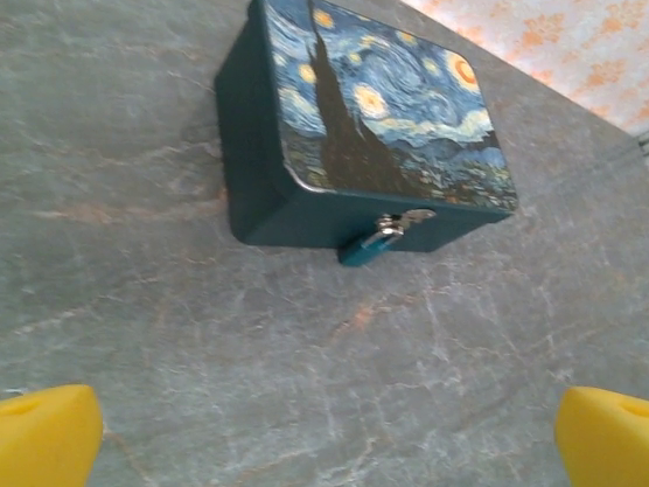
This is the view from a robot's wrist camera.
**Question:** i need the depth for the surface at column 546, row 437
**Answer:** 34.0cm

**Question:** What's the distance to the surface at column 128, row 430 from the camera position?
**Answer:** 19.8cm

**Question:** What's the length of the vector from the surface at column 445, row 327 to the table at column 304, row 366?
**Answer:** 12.0cm

